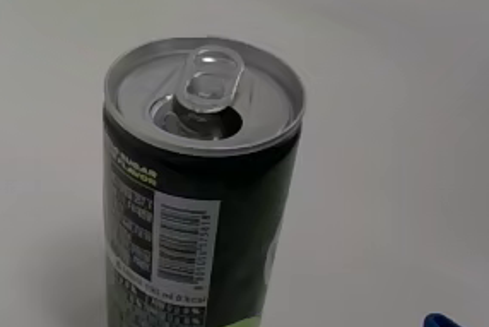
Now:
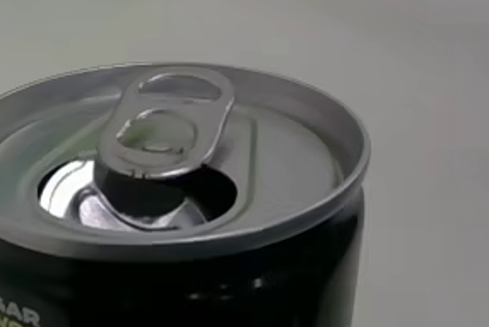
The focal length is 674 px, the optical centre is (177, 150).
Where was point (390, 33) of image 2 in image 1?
[352, 26]
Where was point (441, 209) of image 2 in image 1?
[375, 153]
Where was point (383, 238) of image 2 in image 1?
[332, 170]
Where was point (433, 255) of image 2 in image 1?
[365, 182]
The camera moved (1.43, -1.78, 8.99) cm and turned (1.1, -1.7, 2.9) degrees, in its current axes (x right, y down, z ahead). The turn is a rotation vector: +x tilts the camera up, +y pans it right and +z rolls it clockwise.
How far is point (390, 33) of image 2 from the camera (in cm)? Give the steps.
Match in image 1: (352, 26)
Lens distortion: small
Corrected for the turn = (352, 26) rotated by (-1.1, 1.7, -2.9) degrees = (367, 29)
Shift in x = 367 - 390 = -23 px
Pixels from centre = 367 - 177 = 190 px
Depth = (focal length · move right - pixels from centre · move ahead) / shift = (674 · 1.43 - 190 · 8.99) / (-23) = (963.82 - 1708.1) / (-23) = -744.28 / (-23) = 32.4 cm
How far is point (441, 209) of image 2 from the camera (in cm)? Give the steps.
Match in image 1: (375, 153)
Lens distortion: small
Corrected for the turn = (375, 153) rotated by (-1.1, 1.7, -2.9) degrees = (397, 155)
Shift in y = 155 - 209 = -54 px
Pixels from centre = 155 - 150 = 5 px
Depth = (focal length · move down - pixels from centre · move ahead) / shift = (674 · (-1.78) - 5 · 8.99) / (-54) = (-1199.72 - 44.95) / (-54) = -1244.67 / (-54) = 23.0 cm
